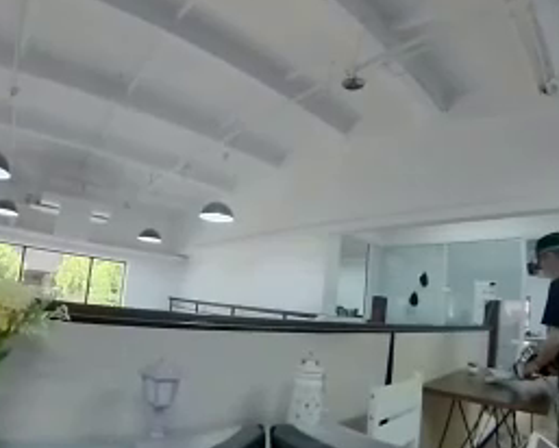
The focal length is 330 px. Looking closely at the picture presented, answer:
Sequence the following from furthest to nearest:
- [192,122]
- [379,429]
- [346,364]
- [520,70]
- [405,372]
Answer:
[192,122]
[520,70]
[405,372]
[346,364]
[379,429]

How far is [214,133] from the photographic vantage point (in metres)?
4.78

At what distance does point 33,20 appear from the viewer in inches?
105.26

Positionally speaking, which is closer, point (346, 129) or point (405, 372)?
point (405, 372)

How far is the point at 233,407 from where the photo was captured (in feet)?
2.39

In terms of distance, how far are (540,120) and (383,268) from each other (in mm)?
3281

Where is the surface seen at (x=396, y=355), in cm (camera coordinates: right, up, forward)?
(49.9, -54.2, 127.0)

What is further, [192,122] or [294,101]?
[192,122]

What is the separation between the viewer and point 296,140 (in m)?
5.17

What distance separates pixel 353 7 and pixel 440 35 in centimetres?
92.5

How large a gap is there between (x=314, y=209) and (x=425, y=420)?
3873 millimetres

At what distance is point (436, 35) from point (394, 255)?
350.1cm

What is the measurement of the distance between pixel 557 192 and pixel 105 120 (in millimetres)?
5666

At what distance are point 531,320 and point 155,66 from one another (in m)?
5.99

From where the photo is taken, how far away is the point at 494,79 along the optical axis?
3.16 m

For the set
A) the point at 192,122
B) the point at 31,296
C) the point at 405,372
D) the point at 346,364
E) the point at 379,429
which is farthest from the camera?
the point at 192,122

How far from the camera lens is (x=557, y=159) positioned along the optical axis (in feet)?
9.13

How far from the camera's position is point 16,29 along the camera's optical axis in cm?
267.0

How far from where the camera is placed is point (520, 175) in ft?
10.00

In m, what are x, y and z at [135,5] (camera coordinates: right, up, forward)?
(-1.313, 2.103, 2.697)

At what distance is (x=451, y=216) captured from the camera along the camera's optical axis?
3.55 meters

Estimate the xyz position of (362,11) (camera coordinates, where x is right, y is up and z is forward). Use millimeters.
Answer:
(729, 1869, 2646)

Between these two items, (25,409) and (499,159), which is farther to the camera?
(499,159)
